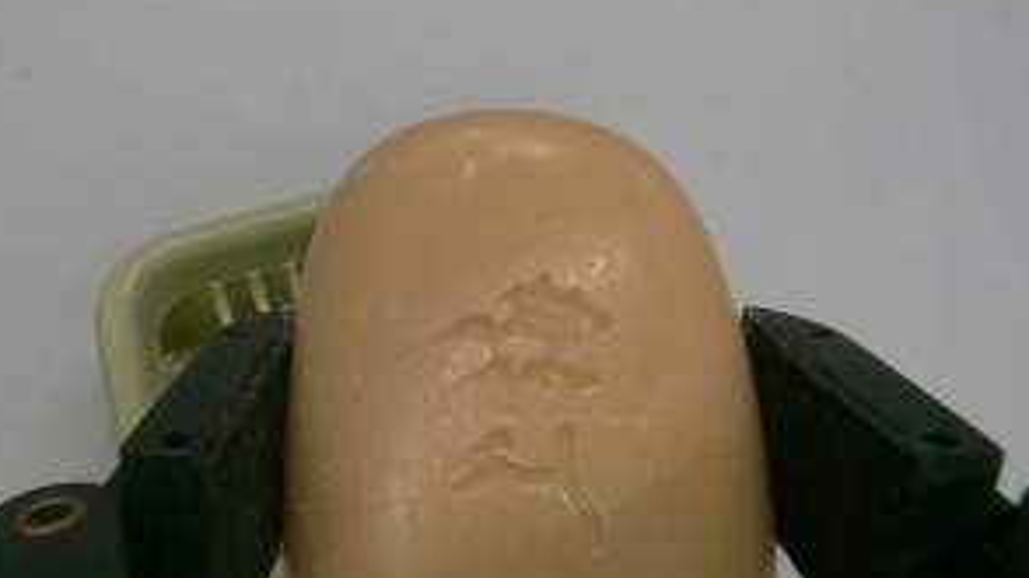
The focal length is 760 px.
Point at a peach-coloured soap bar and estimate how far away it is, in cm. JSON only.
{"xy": [526, 516], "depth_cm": 7.2}
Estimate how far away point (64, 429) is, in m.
0.177
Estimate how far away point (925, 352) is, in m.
0.197
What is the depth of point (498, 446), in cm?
7.5
